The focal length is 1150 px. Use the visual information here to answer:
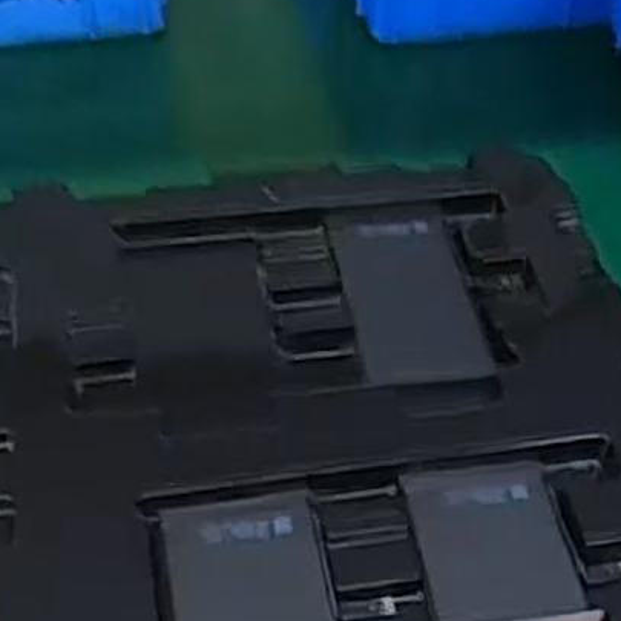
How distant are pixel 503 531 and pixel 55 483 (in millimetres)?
133

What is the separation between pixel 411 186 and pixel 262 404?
0.408 ft

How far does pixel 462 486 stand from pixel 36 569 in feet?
0.42

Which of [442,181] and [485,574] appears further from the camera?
[442,181]

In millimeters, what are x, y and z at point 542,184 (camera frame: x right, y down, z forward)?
(90, -49, 450)

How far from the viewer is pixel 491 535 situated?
33.3cm

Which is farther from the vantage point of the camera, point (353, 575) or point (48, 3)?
point (48, 3)

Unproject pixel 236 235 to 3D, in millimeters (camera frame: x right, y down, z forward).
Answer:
(-27, -28, 431)

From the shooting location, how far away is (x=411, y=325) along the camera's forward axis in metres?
0.40

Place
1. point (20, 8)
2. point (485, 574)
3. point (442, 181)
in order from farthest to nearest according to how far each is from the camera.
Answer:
point (20, 8)
point (442, 181)
point (485, 574)

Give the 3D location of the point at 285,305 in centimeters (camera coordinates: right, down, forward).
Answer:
(-0.9, -0.1, 40.8)

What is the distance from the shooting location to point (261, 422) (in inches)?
14.34

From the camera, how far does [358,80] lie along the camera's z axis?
559mm

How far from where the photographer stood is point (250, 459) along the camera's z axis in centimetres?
35.3

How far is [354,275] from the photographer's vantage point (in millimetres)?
417

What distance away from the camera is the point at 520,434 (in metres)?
0.36

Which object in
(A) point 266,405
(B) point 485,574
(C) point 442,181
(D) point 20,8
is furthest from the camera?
(D) point 20,8

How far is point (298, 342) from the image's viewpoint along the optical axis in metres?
0.40

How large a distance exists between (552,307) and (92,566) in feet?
0.59

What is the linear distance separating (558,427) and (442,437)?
38mm

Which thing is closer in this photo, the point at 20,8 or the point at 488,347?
the point at 488,347

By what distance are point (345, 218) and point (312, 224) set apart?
0.043ft

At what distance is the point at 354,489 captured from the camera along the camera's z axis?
34.6 centimetres
